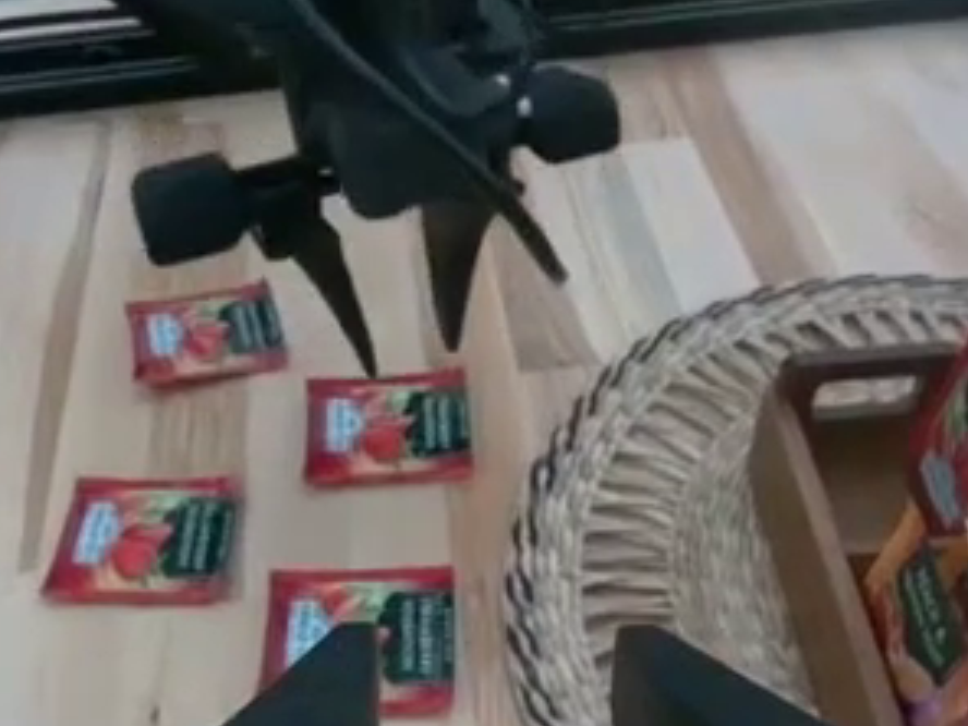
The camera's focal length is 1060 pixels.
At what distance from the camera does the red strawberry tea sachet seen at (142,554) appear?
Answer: 45.1 centimetres
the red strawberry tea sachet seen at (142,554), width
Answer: 7.6 centimetres
